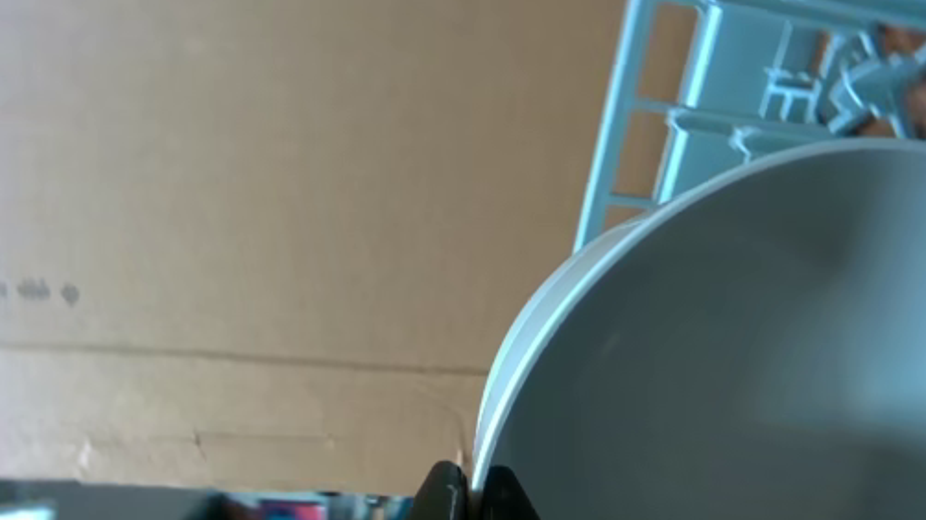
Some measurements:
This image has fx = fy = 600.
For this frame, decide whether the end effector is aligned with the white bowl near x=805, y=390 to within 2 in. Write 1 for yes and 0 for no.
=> 0
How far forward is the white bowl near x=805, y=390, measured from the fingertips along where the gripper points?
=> It's 4.3 cm.
